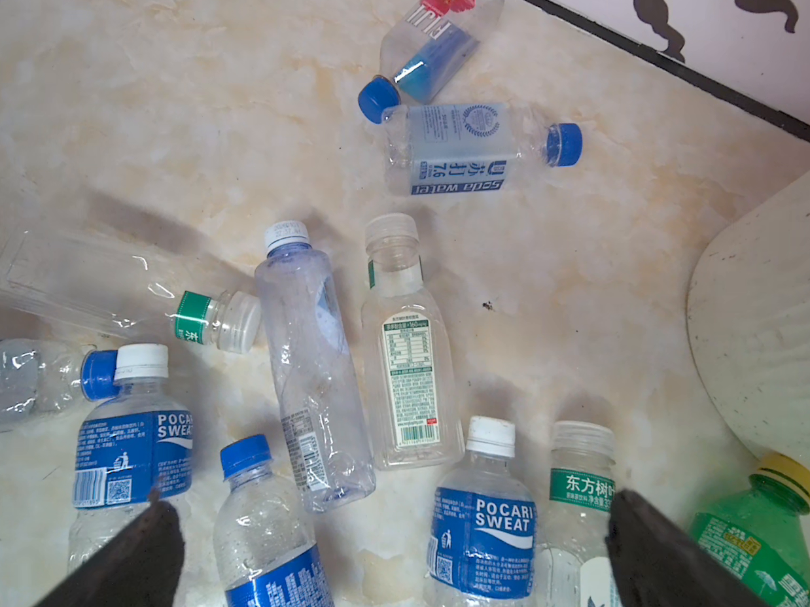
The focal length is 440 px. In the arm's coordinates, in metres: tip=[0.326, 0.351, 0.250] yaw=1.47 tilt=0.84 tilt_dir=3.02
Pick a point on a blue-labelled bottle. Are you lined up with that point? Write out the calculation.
Blue-labelled bottle: at (448, 23)
Going straight down, the gripper lands at: (380, 475)
Error right in the image ≈ 0.055 m
Error up in the image ≈ 0.327 m
Image right, in the arm's axes = (cos(yaw), sin(yaw)) = (cos(1.47), sin(1.47)) = (0.101, 0.995)
Image up, in the arm's axes = (-sin(yaw), cos(yaw)) = (-0.995, 0.101)
Move = error right × image right + error up × image up = 0.055 × (0.101, 0.995) + 0.327 × (-0.995, 0.101) = (-0.320, 0.088) m
New position = tip + move = (0.326, 0.351) + (-0.320, 0.088) = (0.006, 0.439) m
Length of the move = √((-0.320)² + 0.088²) = 0.332 m
Lined up (within 0.02 m)? 0.332 ≥ 0.02, so no
